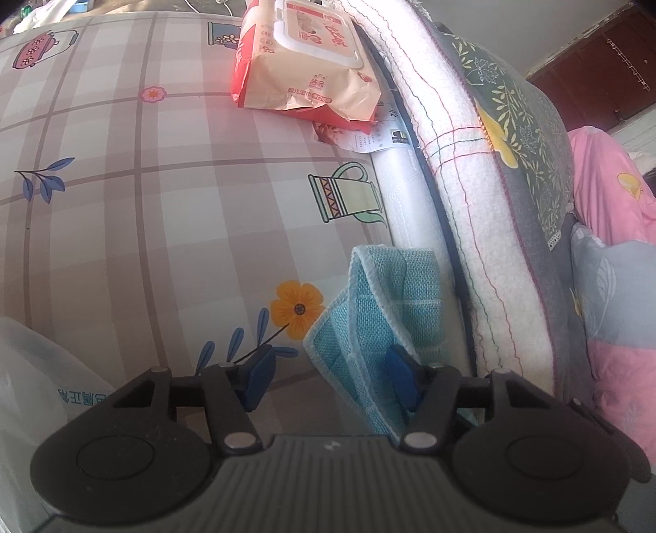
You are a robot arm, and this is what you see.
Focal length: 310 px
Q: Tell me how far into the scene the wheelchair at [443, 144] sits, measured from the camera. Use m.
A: not in frame
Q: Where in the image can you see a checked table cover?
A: [164, 205]
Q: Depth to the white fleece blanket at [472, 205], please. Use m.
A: 0.196
